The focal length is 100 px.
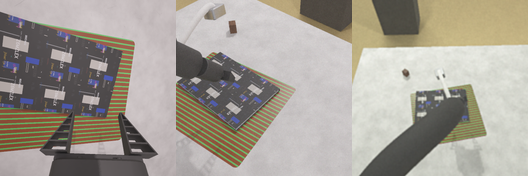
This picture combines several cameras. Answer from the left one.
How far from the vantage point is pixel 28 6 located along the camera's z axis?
0.184 meters

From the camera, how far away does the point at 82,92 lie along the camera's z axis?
0.734 ft

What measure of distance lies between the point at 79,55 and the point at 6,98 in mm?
171

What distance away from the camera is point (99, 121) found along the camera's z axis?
25.8 centimetres

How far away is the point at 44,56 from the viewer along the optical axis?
7.66 inches

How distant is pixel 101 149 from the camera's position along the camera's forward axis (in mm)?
274

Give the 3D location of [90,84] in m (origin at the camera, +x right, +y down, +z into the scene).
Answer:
(0.005, -0.008, 0.224)

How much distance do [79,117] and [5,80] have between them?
0.170 m

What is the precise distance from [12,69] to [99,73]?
0.176 m

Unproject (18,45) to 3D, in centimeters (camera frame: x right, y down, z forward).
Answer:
(-12.9, -7.9, 18.2)

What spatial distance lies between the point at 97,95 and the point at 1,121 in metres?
0.213

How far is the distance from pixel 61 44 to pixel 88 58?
0.061m

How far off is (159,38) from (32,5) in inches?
12.08

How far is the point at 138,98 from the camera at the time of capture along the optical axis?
272 mm

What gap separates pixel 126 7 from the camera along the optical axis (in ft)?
0.730

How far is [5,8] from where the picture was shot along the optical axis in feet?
0.584

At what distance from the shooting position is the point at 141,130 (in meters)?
0.294

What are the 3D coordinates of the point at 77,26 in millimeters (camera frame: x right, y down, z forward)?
(-22, -131, 208)
